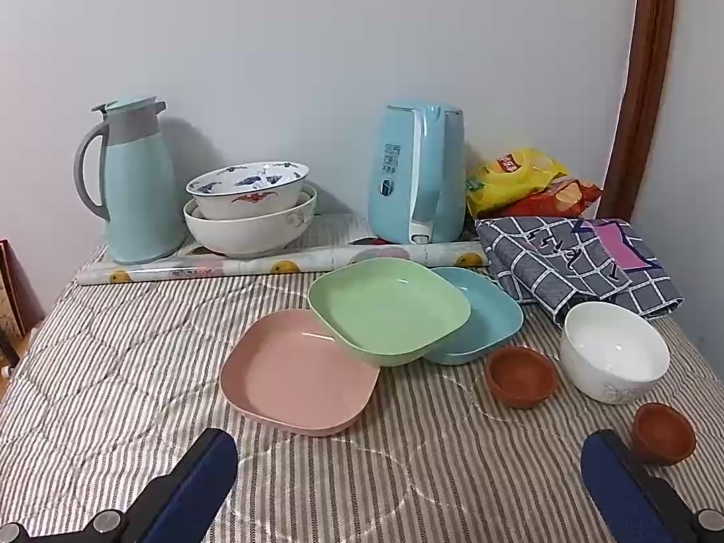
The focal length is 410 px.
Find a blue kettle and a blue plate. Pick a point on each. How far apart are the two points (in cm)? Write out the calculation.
Blue kettle: pixel (418, 161), depth ≈ 50.8 cm
Blue plate: pixel (497, 316), depth ≈ 46.7 cm
Gap in the image plane ≈ 21.8 cm
Depth gap = 50.8 - 46.7 = 4.1 cm
Distance = √(gap in the image plane² + depth gap²) = √(21.8² + 4.1²) = 22.2 cm
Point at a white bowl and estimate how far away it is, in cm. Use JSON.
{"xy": [612, 355], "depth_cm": 41.5}
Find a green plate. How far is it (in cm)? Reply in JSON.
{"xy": [389, 310], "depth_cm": 42.8}
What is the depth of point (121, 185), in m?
0.45
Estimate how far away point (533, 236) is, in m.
0.54
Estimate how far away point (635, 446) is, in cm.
32.8
